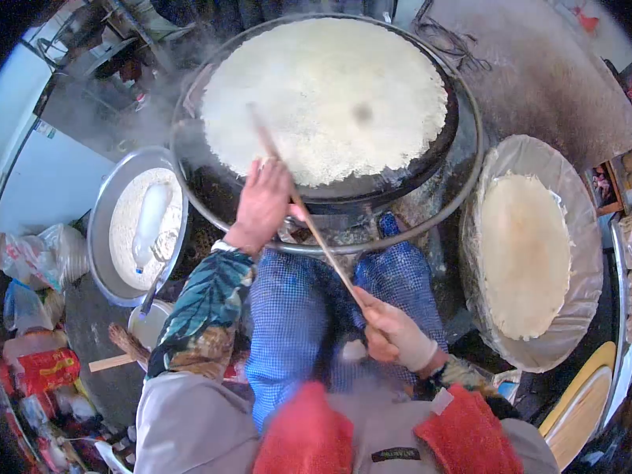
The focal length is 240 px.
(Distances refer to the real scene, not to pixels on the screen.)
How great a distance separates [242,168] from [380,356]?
41.4cm

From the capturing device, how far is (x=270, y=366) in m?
0.430

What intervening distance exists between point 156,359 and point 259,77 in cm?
59.1

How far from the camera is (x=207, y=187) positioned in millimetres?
465

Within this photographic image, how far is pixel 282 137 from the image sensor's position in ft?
1.479

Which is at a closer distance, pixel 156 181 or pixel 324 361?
pixel 324 361

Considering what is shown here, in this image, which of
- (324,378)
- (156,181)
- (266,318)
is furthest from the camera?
(156,181)

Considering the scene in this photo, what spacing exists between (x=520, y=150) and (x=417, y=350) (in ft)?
2.415

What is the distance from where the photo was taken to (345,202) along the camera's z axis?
44.0 centimetres

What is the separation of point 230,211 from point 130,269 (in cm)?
57.1

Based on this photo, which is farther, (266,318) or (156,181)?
(156,181)

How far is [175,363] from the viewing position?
0.213 m

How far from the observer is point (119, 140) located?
0.788 metres

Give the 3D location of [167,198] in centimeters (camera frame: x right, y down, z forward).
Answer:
(-51.5, -14.2, 72.3)

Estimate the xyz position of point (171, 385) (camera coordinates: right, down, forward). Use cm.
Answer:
(-14.9, 14.6, 17.8)

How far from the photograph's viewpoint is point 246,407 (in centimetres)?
23.6

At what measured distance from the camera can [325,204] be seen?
1.447ft

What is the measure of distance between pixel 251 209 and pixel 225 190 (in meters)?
0.130

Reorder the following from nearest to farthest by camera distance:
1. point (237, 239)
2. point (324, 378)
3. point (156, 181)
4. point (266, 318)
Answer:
point (237, 239) < point (324, 378) < point (266, 318) < point (156, 181)

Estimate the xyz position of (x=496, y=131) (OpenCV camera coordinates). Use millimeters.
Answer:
(472, -292, 470)

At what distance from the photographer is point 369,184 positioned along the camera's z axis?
427 millimetres

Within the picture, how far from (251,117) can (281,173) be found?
0.600 feet
